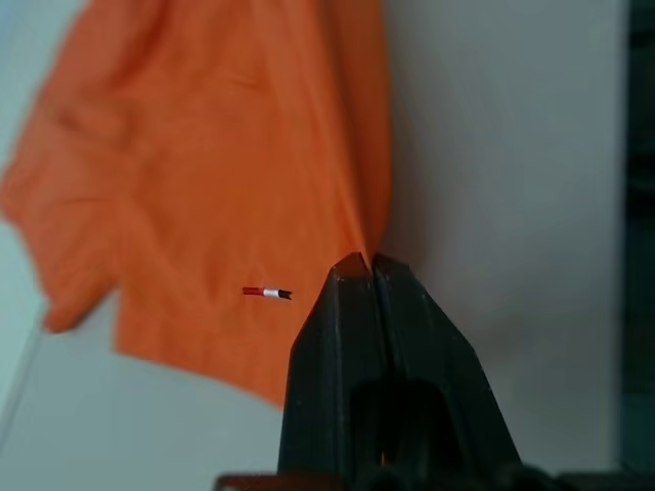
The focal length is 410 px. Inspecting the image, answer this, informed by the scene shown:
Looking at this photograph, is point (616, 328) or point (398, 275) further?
point (616, 328)

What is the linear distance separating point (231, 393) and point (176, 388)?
4.0 centimetres

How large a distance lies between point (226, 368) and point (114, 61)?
20.9cm

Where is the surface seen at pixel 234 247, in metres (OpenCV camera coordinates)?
(-0.041, 0.000, 0.183)

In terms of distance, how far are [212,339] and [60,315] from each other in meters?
0.136

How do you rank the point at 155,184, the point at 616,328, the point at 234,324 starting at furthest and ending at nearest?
the point at 155,184
the point at 234,324
the point at 616,328

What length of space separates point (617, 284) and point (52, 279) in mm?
289

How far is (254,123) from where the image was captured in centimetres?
19.4

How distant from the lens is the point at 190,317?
0.614ft

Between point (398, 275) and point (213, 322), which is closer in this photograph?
point (398, 275)

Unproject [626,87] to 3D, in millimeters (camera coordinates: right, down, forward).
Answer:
(96, -51, 128)

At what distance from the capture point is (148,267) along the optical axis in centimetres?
20.9

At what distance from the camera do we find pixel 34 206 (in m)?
0.275

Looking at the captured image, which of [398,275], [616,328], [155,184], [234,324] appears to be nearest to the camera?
[398,275]

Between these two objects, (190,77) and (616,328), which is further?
(190,77)

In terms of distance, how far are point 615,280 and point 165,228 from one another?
7.55 inches

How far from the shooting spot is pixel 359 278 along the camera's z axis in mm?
79

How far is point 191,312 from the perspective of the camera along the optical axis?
187 millimetres

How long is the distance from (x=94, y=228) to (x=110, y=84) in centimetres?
9.5

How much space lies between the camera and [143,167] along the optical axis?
0.752 ft

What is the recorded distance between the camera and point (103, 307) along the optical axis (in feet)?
0.799

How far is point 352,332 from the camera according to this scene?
0.217ft

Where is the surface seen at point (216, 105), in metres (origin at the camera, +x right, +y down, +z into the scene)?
(-0.057, -0.073, 0.211)
